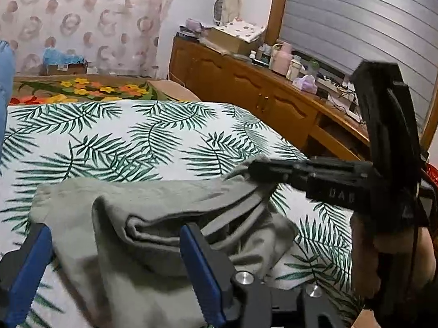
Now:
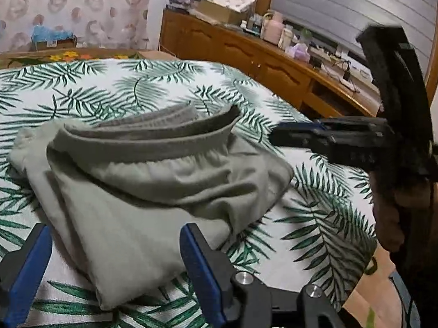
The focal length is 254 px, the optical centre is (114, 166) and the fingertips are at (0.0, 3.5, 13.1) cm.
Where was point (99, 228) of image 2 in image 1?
[117, 286]
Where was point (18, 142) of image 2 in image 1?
[38, 198]
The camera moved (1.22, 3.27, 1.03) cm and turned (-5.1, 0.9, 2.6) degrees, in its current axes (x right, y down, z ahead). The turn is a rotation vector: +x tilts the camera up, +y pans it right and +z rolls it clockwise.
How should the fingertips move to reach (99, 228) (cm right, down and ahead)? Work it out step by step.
In image 1: (117, 286)
Lens distortion: too large to triangulate
Depth ≈ 13.7 cm
Right of the camera = (x - centre x) · depth / focal length = (99 - 114) · 13.7 / 254 = -0.8 cm
Down from the camera = (y - centre y) · depth / focal length = (228 - 166) · 13.7 / 254 = 3.3 cm
From the fingertips = (right, down, depth) - fingertips = (-0.8, 3.3, 13.7) - (0.0, 3.5, 13.1) = (-0.8, -0.2, 0.6) cm
Between the fingers? maybe
